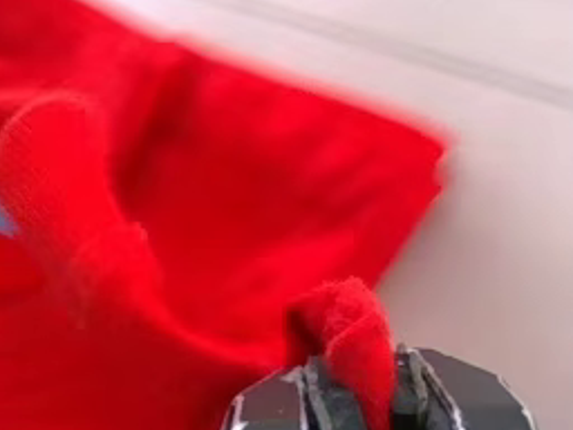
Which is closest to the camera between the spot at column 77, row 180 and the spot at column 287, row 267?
The spot at column 77, row 180
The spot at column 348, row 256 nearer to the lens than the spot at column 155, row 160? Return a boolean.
True
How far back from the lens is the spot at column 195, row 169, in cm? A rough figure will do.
19 centimeters
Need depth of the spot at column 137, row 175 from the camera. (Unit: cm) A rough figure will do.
20 centimeters
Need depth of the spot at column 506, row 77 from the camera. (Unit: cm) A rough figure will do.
19 centimeters
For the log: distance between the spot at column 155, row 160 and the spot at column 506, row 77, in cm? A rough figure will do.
8 centimeters
